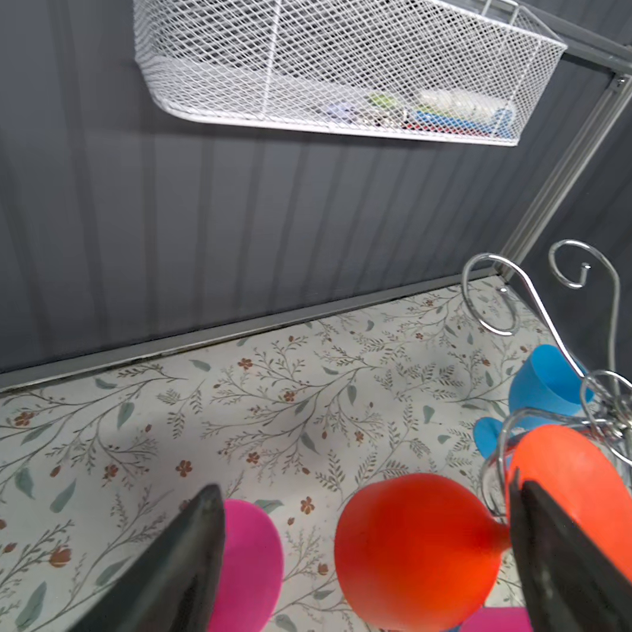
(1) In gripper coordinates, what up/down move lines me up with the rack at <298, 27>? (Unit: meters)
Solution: It's 0.107m up.
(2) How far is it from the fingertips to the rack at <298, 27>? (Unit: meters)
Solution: Close to 0.276m.
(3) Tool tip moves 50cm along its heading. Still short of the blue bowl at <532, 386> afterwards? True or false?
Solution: False
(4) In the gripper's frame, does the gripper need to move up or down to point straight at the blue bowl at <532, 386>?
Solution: Move down.
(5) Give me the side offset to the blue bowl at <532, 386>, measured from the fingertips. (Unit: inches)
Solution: It's 8.0in to the right.
